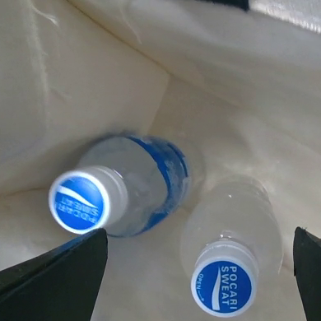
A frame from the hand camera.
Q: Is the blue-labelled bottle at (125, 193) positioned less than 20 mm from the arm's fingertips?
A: no
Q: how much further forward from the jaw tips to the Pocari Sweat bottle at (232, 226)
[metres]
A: 0.02 m
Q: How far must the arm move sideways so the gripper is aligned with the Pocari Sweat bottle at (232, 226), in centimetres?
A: 2 cm to the right
